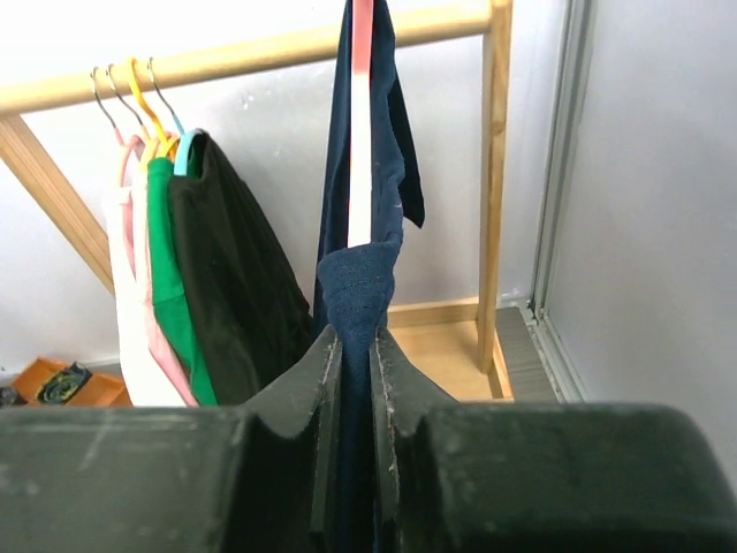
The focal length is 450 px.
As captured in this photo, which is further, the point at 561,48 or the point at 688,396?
the point at 561,48

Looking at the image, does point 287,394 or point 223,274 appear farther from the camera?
point 223,274

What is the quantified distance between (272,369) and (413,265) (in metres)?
0.496

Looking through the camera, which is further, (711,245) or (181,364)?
(711,245)

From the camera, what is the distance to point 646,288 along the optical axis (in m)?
0.540

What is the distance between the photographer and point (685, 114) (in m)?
0.432

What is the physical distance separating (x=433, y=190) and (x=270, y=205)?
27.1cm

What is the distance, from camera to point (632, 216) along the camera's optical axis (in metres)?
0.545

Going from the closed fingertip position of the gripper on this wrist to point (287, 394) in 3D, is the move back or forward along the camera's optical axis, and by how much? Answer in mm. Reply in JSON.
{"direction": "back", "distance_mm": 62}

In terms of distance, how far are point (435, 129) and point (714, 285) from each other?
0.408 m

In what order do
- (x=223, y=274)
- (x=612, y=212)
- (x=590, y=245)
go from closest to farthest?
1. (x=223, y=274)
2. (x=612, y=212)
3. (x=590, y=245)

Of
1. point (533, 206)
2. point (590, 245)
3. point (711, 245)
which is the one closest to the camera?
point (711, 245)

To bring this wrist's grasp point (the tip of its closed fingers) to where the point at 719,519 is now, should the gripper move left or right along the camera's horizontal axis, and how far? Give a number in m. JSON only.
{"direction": "right", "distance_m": 0.025}

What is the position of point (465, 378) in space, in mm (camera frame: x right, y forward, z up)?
(177, 773, -165)

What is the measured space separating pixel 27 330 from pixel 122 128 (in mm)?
669

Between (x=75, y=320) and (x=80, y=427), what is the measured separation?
102.6cm

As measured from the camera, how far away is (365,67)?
6.55 inches

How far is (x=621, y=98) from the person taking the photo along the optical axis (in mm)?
535

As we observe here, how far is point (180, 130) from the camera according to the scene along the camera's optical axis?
47.3 centimetres

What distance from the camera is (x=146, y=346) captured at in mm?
378

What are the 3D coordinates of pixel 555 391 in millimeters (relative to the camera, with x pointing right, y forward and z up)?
(315, 732, -178)

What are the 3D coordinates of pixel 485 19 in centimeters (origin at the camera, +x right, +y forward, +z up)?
(10.9, 39.7, 23.3)

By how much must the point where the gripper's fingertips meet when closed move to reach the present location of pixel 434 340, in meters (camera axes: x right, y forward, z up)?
(0.137, 0.695, -0.092)

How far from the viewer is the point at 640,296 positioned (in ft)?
1.816

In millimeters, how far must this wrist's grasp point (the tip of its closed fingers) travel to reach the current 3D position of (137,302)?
295

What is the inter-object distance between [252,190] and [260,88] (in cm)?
16.4

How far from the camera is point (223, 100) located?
63.1 centimetres
